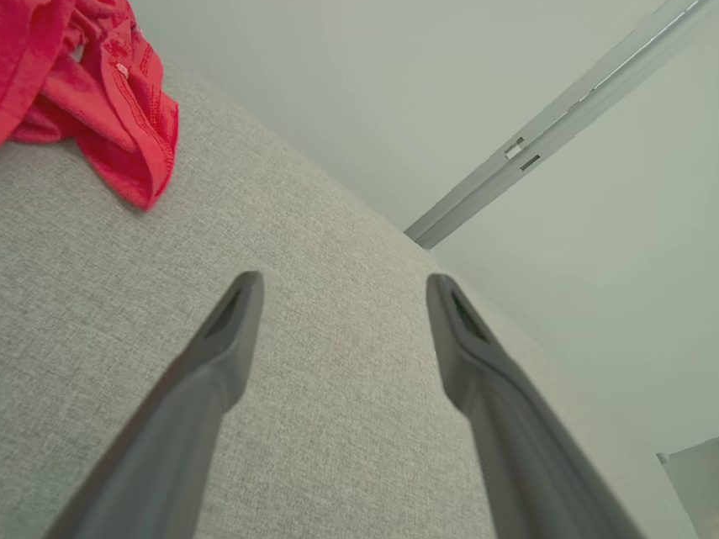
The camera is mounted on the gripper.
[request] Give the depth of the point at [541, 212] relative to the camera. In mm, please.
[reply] Approximately 777 mm.
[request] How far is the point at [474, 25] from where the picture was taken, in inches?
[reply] Approximately 23.3 in.
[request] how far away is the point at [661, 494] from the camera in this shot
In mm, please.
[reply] Approximately 544 mm.
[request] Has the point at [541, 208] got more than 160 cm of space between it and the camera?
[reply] No.
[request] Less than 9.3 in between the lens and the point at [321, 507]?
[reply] Yes.
